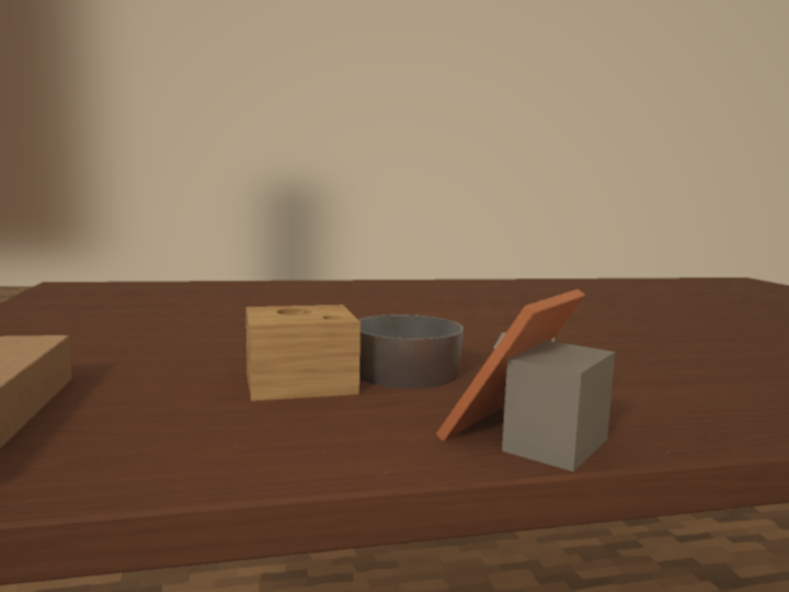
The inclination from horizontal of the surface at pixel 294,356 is 90°.
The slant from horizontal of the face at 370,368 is 86°.
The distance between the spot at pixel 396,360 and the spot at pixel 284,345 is 3.3 inches.
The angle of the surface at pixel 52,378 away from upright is 0°.
